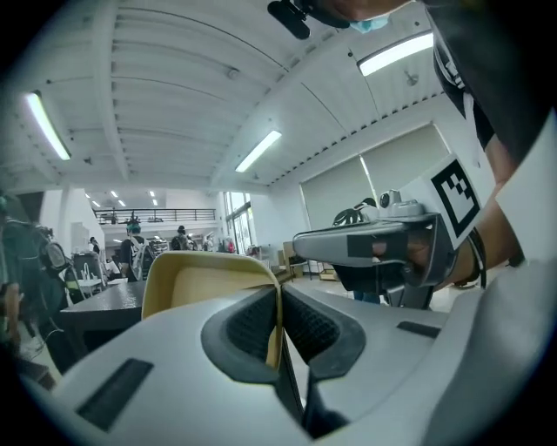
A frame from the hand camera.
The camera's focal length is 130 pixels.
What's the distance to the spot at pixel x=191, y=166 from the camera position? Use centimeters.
260.9 cm
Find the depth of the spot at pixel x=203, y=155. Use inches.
93.6 in
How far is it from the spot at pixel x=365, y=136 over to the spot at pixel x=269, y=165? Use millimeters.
2512 mm
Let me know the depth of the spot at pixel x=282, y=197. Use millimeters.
4421 mm
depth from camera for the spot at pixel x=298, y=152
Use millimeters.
3048 mm
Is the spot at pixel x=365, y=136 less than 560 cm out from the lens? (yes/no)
yes
